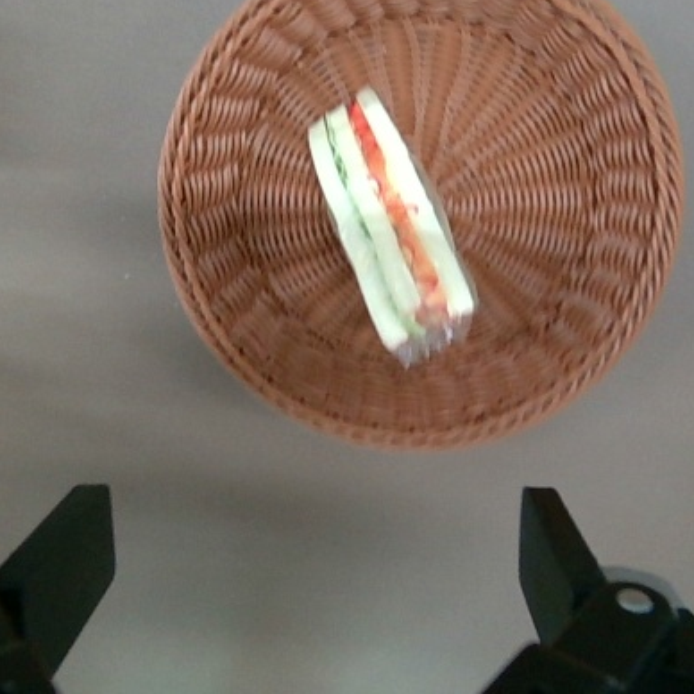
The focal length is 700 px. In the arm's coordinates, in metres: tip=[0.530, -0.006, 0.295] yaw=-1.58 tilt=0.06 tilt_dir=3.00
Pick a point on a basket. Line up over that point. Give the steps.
Basket: pixel (530, 102)
Spot straight below the gripper: (355, 253)
Offset right in the image ~ 0.106 m
Offset up in the image ~ 0.094 m
Image right, in the arm's axes = (cos(yaw), sin(yaw)) = (cos(-1.58), sin(-1.58)) = (-0.009, -1.000)
Image up, in the arm's axes = (-sin(yaw), cos(yaw)) = (1.000, -0.009)
Move = offset right * image right + offset up * image up = 0.106 * (-0.009, -1.000) + 0.094 * (1.000, -0.009) = (0.093, -0.107) m
Target = tip + move = (0.530, -0.006) + (0.093, -0.107) = (0.623, -0.113) m
Distance to move = sqrt(0.093**2 + (-0.107)**2) = 0.142 m
Lined up to begin with (within 0.02 m)? 0.142 >= 0.02, so no
